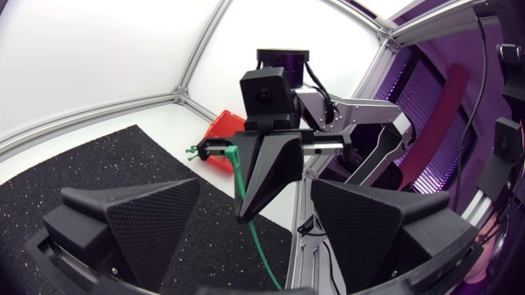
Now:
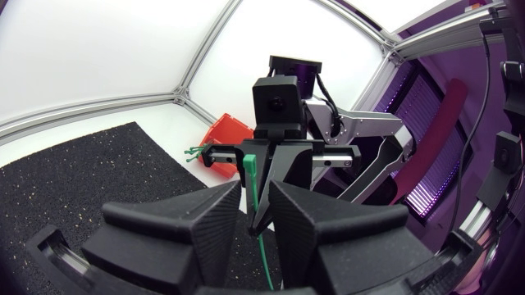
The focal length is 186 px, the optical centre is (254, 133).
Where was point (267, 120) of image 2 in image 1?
[257, 112]
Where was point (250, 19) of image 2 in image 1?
[244, 15]
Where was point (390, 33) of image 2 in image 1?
[385, 20]
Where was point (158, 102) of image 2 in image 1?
[158, 103]
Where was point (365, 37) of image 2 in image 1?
[361, 25]
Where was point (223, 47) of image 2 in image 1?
[219, 45]
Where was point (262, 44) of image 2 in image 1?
[257, 39]
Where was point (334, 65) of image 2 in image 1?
[330, 56]
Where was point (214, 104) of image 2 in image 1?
[214, 101]
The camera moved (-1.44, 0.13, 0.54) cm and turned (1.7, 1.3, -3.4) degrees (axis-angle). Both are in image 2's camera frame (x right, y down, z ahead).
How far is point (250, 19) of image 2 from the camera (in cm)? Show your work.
Match in image 1: (244, 15)
Lens distortion: too large to triangulate
Estimated depth ≈ 72.0 cm
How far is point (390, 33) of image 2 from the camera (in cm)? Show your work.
Match in image 1: (385, 20)
Lens distortion: too large to triangulate
Estimated depth ≈ 51.4 cm
